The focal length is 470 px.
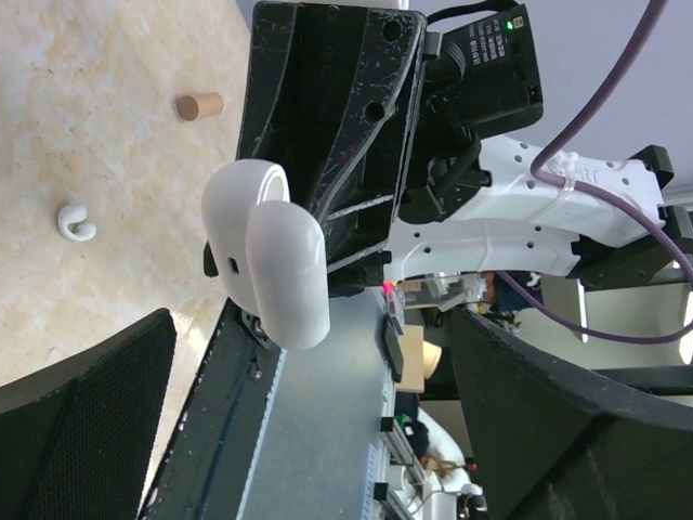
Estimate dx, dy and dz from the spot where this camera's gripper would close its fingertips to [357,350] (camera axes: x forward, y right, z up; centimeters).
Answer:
(69.4, 3.0, -14.3)

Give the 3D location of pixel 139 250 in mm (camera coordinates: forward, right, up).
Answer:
(374, -171, 8)

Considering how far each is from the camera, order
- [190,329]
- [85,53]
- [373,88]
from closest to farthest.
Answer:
[373,88]
[85,53]
[190,329]

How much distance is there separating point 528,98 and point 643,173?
0.649 feet

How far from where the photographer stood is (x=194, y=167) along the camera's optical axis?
461mm

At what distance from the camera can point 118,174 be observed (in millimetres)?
363

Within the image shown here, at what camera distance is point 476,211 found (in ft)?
1.232

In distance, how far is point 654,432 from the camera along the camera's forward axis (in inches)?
2.52

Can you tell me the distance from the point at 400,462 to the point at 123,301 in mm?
776

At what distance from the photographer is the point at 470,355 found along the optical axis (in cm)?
13.1

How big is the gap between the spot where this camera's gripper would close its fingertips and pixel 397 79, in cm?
10.4

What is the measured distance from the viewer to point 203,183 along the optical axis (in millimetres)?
471

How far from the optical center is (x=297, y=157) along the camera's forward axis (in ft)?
0.703

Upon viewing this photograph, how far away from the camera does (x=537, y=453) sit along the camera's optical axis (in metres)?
0.094

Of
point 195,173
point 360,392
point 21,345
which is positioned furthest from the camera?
point 360,392

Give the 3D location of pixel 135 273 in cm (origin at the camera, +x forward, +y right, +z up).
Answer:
(36.7, -17.1, -1.1)

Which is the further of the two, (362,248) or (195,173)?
(195,173)

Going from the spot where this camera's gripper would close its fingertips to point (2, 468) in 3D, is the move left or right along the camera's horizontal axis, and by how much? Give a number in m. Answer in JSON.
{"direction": "left", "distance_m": 0.037}

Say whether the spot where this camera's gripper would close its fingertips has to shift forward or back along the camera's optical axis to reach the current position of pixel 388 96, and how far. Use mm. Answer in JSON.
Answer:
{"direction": "forward", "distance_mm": 39}

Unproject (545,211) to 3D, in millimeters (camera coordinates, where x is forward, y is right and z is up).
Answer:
(387, 159, 39)

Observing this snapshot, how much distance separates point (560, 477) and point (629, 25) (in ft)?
2.230

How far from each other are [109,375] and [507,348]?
8.9 centimetres

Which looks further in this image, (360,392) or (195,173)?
(360,392)

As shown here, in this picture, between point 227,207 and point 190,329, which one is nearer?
point 227,207

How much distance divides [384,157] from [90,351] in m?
0.150

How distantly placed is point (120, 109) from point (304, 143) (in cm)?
24.3

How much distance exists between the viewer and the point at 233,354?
1.565ft
